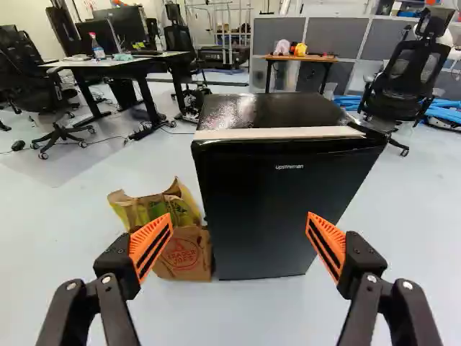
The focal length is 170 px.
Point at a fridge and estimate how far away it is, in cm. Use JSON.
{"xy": [266, 217], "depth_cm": 54.3}
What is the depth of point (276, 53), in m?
2.507
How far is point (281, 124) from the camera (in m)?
0.452
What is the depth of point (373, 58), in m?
2.457
